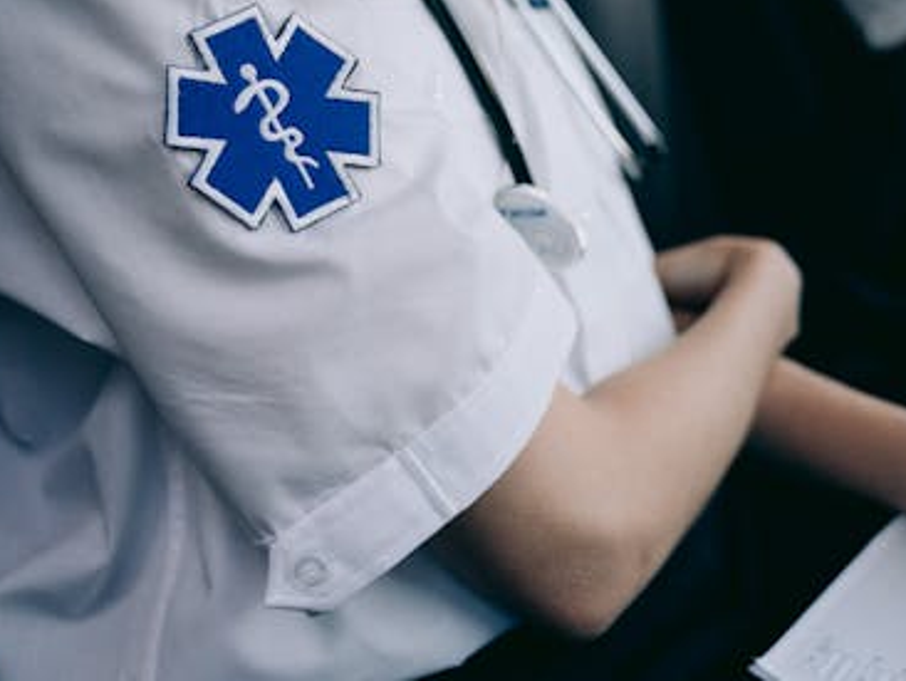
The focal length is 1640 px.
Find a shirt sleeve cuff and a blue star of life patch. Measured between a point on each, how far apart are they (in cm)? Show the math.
Shirt sleeve cuff: at (424, 471), depth ≈ 67.7 cm
Blue star of life patch: at (271, 120), depth ≈ 65.3 cm
Gap in the image plane ≈ 15.5 cm
Depth gap = 67.7 − 65.3 = 2.4 cm
Total distance = √(gap in the image plane² + depth gap²) = √(15.5² + 2.4²) = 15.7 cm
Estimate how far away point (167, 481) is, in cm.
71.7
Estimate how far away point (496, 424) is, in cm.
68.4
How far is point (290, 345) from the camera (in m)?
0.65
